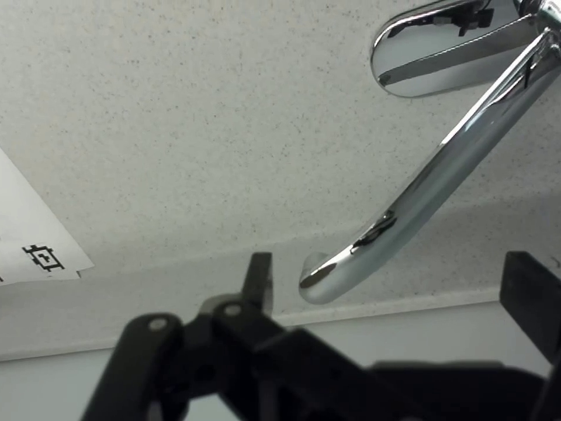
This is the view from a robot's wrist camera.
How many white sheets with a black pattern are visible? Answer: One
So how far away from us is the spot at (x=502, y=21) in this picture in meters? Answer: 0.271 m.
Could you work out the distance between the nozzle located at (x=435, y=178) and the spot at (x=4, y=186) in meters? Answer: 0.429 m.
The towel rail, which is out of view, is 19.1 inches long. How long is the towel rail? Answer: The towel rail is 19.1 inches long.
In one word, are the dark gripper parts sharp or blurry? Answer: Blurry
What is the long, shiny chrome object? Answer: A faucet
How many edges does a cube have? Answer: Twelve edges
